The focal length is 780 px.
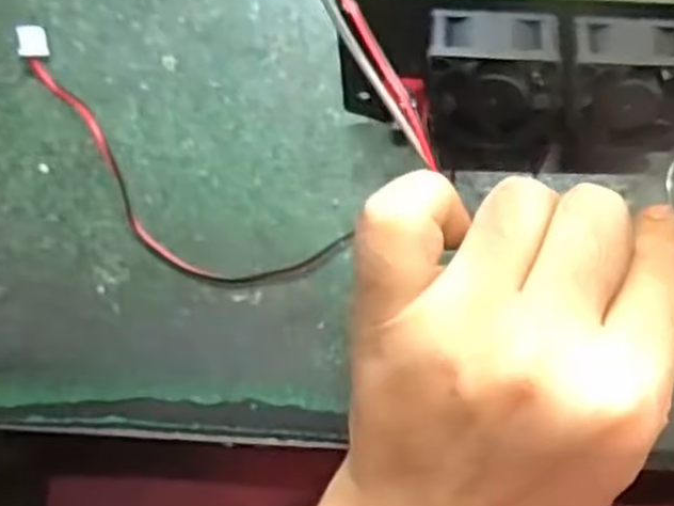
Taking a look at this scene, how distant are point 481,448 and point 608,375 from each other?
38mm

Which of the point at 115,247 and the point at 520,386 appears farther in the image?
the point at 115,247

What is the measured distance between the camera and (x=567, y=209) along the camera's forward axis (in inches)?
7.90

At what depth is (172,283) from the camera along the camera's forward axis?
11.61 inches

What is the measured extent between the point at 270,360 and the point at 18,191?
0.100m

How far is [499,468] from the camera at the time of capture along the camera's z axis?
0.198 metres

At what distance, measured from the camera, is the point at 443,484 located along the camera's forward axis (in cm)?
20.7

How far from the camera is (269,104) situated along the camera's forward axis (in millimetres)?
300

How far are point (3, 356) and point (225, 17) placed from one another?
135 millimetres

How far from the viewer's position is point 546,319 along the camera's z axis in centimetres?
19.2

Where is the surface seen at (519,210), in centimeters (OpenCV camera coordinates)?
(4.8, -1.1, 20.4)

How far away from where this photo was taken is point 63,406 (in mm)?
293

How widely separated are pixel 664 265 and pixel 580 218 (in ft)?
0.116

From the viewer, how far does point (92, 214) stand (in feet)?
0.992

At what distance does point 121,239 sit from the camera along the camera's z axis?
299mm

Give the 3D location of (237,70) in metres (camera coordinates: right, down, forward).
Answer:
(-0.030, -0.063, 0.303)

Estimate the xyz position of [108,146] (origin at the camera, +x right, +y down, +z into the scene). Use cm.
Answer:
(-7.0, -3.4, 29.8)

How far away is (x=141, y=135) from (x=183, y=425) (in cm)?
10.0

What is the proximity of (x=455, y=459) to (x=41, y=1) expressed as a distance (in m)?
0.219
